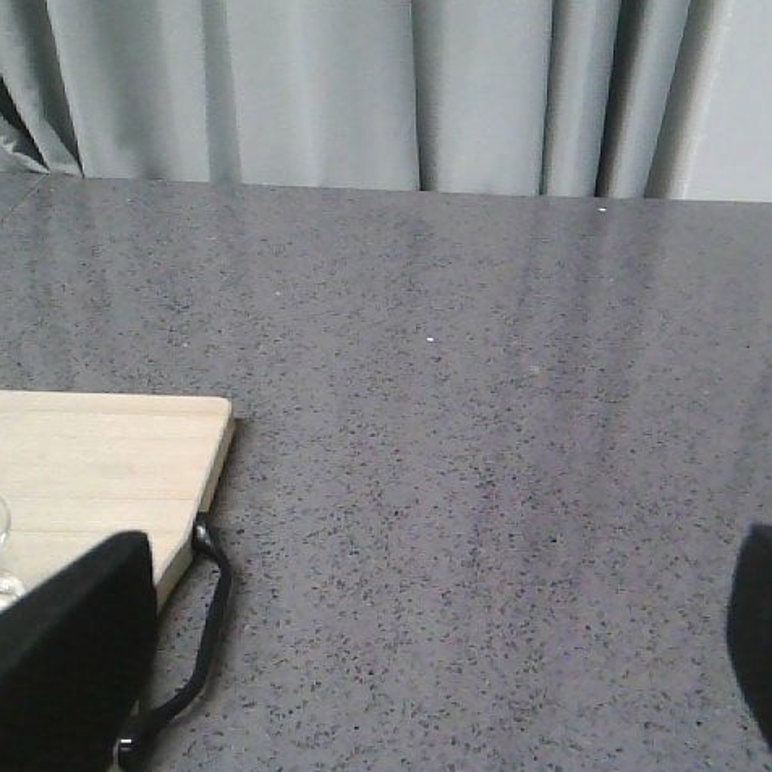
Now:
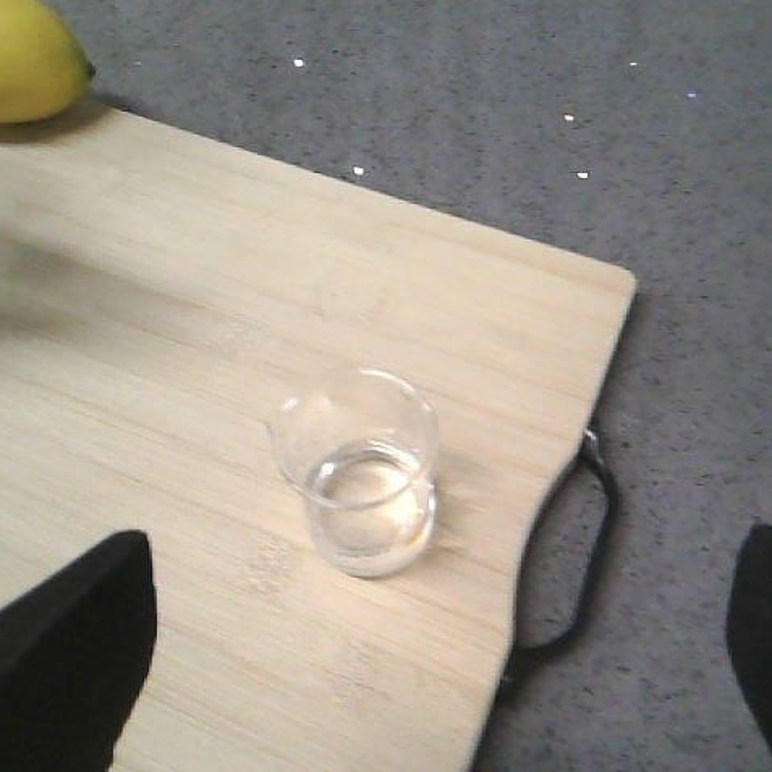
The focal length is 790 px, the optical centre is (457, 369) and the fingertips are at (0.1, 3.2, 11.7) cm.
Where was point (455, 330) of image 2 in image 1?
[62, 477]
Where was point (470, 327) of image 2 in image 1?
[77, 471]
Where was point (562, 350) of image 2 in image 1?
[167, 468]
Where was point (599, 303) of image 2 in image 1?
[200, 425]
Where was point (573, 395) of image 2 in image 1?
[180, 498]
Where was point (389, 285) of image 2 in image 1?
out of view
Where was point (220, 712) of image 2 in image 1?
out of view
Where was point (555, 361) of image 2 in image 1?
[161, 477]
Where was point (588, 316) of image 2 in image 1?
[190, 437]
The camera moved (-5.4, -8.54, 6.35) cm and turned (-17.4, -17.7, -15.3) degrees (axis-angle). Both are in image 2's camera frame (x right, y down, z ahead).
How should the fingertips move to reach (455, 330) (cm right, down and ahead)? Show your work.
In image 1: (62, 477)
Lens distortion: small
Without the rotation = (62, 477) rotated by (17.4, 17.7, 15.3) degrees = (346, 168)
Shift in y = 168 - 330 = -162 px
Pixels from centre = 168 - 369 = -201 px
Depth = (focal length * move down - pixels from centre * move ahead) / shift = (790 * (-8.54) - (-201) * 6.35) / (-162) = (-6746.6 - (-1276.35)) / (-162) = -5470.25 / (-162) = 33.8 cm
Right of the camera = (x - centre x) * depth / focal length = (455 - 457) * 33.8 / 790 = -0.1 cm
Down from the camera = (y - centre y) * depth / focal length = (330 - 369) * 33.8 / 790 = -1.7 cm
Offset = (right, down, depth) - fingertips = (-0.1, -1.7, 33.8) - (0.1, 3.2, 11.7) = (-0.2, -4.9, 22.1) cm
If I closed now, would that point be between the fingertips? no
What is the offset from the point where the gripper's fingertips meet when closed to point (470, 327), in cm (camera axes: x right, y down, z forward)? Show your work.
In image 1: (77, 471)
Lens distortion: small
Without the rotation = (77, 471) rotated by (17.4, 17.7, 15.3) degrees = (359, 166)
Shift in y = 166 - 327 = -161 px
Pixels from centre = 166 - 369 = -203 px
Depth = (focal length * move down - pixels from centre * move ahead) / shift = (790 * (-8.54) - (-203) * 6.35) / (-161) = (-6746.6 - (-1289.05)) / (-161) = -5457.55 / (-161) = 33.9 cm
Right of the camera = (x - centre x) * depth / focal length = (470 - 457) * 33.9 / 790 = 0.6 cm
Down from the camera = (y - centre y) * depth / focal length = (327 - 369) * 33.9 / 790 = -1.8 cm
Offset = (right, down, depth) - fingertips = (0.6, -1.8, 33.9) - (0.1, 3.2, 11.7) = (0.5, -5.0, 22.2) cm
If I closed now, would that point be between the fingertips? no
